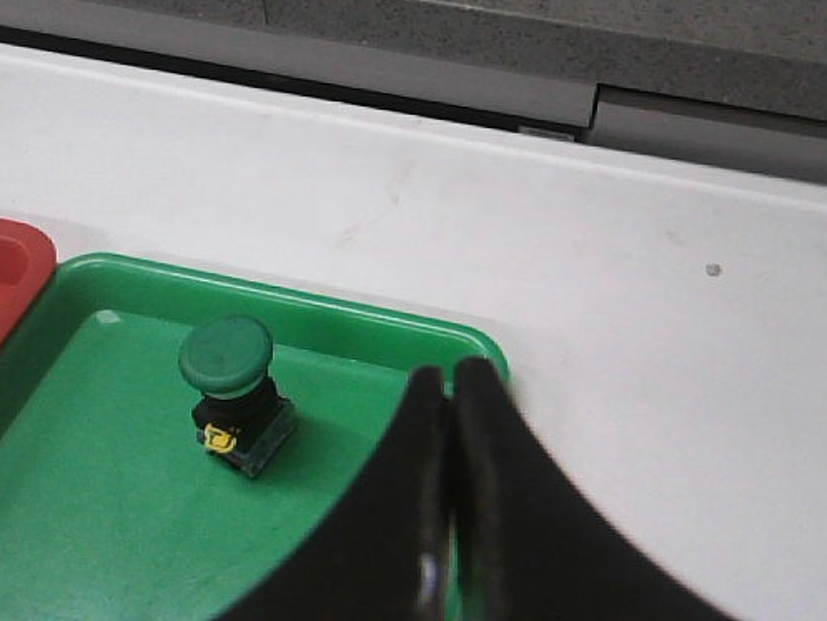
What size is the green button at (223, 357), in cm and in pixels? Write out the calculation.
Real size ≈ 3.6 cm
Edge pixels: (180, 357), (270, 357)
Size in the image = 270 - 180 = 90 px
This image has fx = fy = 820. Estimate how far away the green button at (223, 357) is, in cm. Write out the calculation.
Depth = focal length · real size / size in the image = 820 · 3.6 / 90 = 32.8 cm
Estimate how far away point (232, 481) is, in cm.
38.3
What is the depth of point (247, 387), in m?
0.338
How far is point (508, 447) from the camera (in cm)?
8.8
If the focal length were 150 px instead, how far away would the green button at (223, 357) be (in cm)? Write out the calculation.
Depth = focal length · real size / size in the image = 150 · 3.6 / 90 = 6.0 cm
